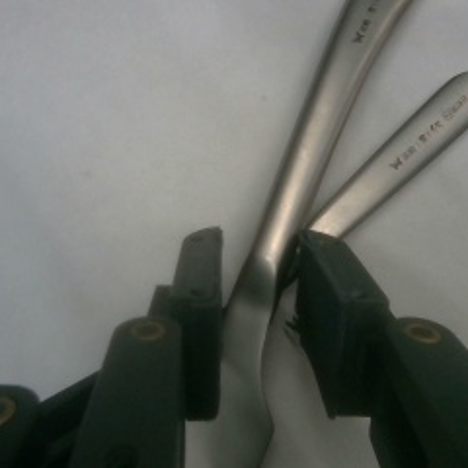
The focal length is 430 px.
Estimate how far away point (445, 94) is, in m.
0.117
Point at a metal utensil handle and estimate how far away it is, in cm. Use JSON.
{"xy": [461, 102], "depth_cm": 11.7}
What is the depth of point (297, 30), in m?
0.127
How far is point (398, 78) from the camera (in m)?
0.122
